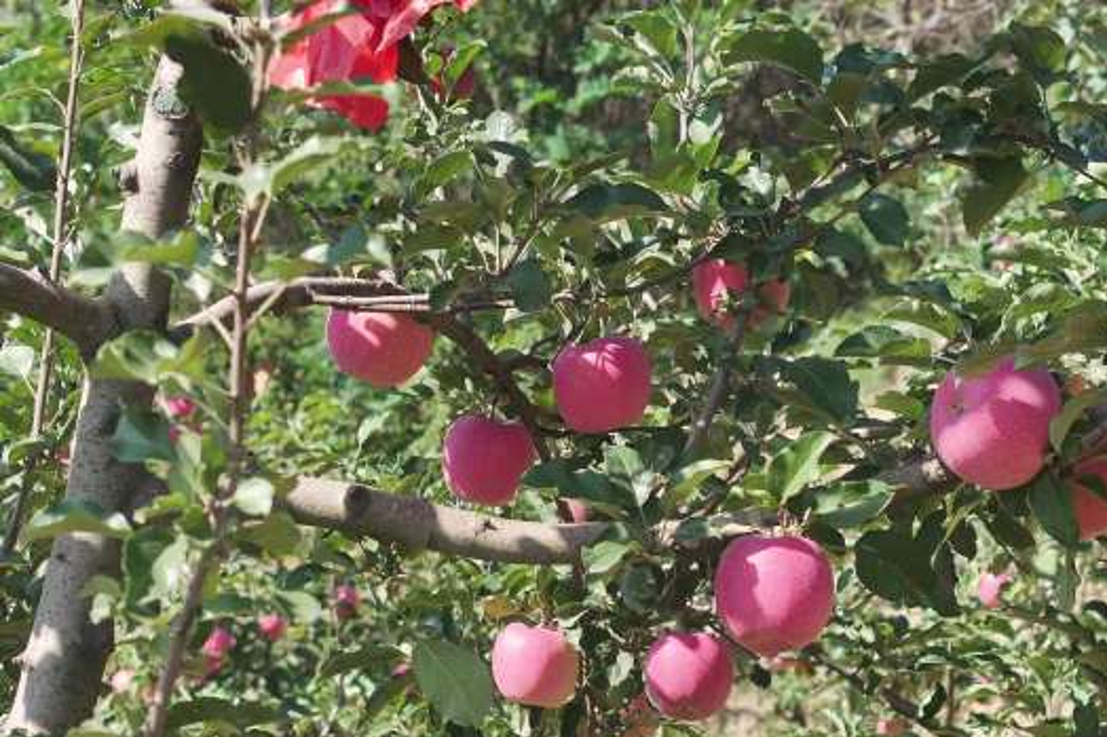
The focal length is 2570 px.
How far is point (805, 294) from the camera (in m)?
2.09
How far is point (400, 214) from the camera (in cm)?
204.7
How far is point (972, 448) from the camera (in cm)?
179.3
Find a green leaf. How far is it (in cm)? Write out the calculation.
Position in the image: (210, 79)
Endpoints: (176, 26), (241, 127)
Apparent span = √((241 − 176)² + (127 − 26)²) = 120 px
Physical span ≈ 7.5 cm
Depth = focal length × physical span ÷ apparent span = 2570 × 7.5 ÷ 120 = 160.6 cm
